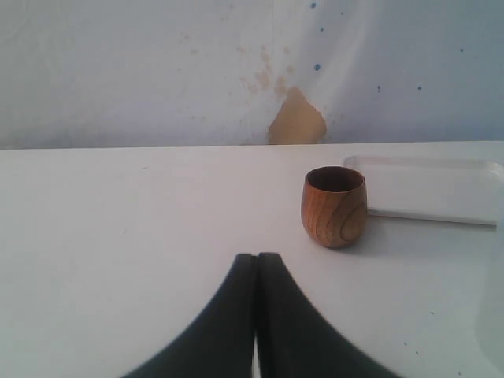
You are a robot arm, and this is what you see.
If the tray at column 429, row 190 were pushed a little toward the left edge of the frame, would it get farther from the centre? Format: JSON -> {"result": "no"}
If a marble started at the tray at column 429, row 190 and rolled straight toward the right edge of the photo, would it cross the photo's centre line? Format: JSON -> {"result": "no"}
